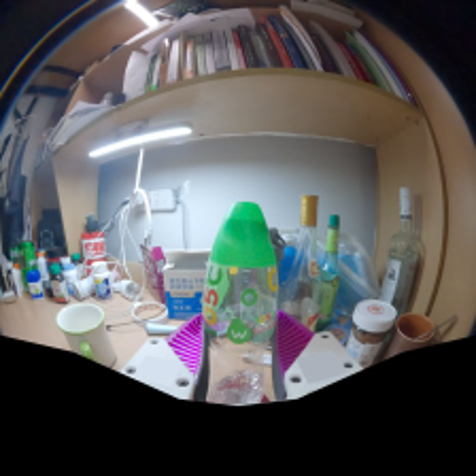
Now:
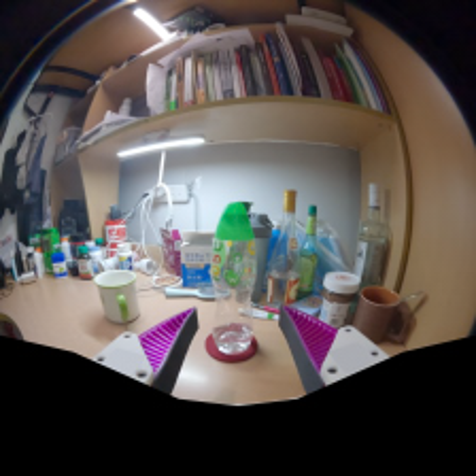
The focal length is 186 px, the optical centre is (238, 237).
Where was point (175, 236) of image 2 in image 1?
[157, 256]
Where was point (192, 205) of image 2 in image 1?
[179, 214]
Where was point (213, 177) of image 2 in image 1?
[204, 180]
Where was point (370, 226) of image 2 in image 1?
[403, 240]
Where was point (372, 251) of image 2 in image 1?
[406, 271]
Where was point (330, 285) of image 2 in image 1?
[363, 323]
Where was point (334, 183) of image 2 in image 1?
[346, 187]
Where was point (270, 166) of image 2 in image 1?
[272, 167]
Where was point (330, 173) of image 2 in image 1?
[341, 174]
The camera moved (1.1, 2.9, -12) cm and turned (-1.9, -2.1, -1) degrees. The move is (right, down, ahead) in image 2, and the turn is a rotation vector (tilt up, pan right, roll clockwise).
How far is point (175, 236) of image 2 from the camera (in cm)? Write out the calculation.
Same point in image 1: (157, 256)
Lens distortion: too large to triangulate
Estimated depth ≈ 55.3 cm
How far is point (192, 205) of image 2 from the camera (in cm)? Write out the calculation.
Same point in image 1: (179, 214)
Lens distortion: small
With the camera's turn undone = (179, 214) rotated by (1.9, 2.1, 1) degrees = (187, 207)
Parallax in x = 187 - 192 = -5 px, too small to triangulate
Estimated depth ≈ 76.4 cm
